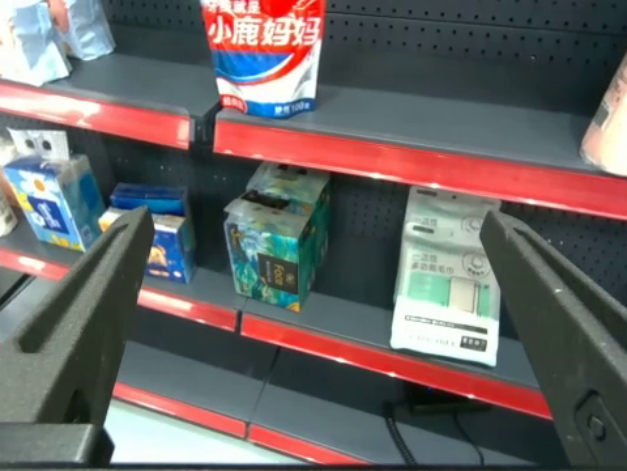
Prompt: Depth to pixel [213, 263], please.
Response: Around 86.6 cm.

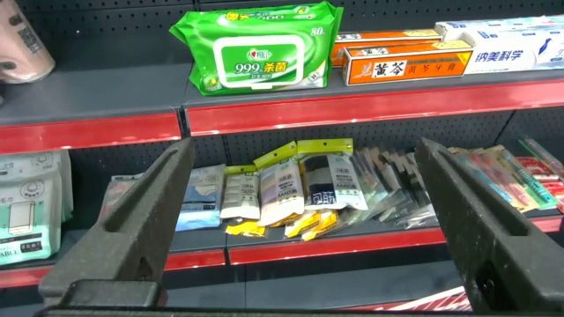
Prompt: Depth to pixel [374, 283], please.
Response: Around 100.1 cm.

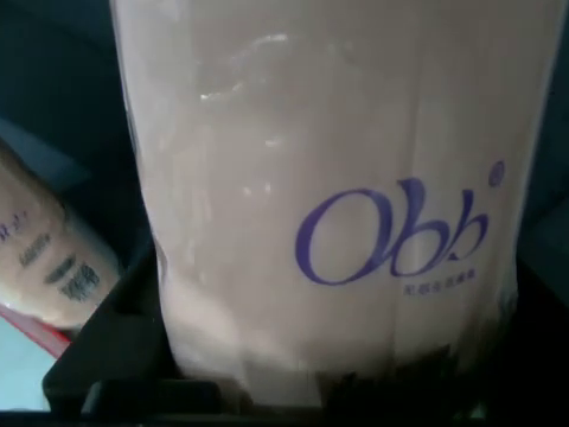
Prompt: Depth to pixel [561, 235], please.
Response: Around 33.0 cm.

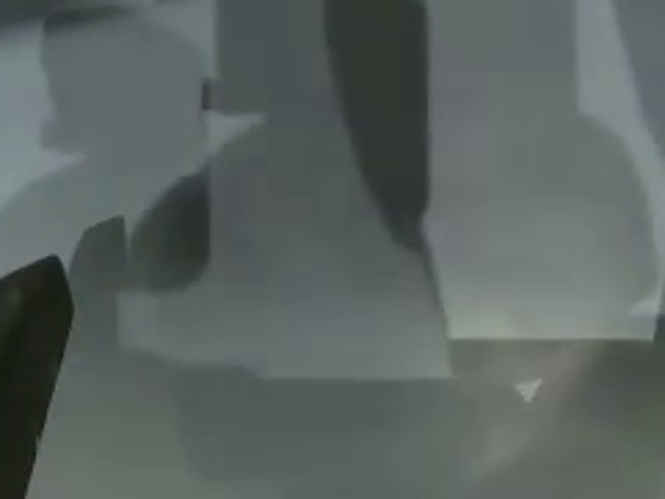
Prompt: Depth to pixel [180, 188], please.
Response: Around 15.8 cm.

